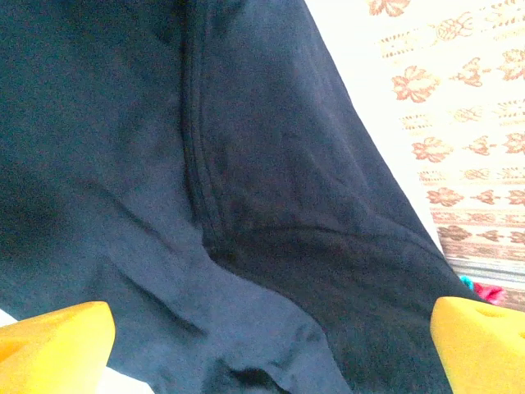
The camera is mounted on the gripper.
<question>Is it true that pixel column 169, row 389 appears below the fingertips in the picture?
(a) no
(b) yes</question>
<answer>(b)</answer>
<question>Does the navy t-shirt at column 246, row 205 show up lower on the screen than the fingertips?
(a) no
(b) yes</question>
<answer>(a)</answer>
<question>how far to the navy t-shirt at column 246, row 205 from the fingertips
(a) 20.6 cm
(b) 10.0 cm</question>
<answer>(b)</answer>
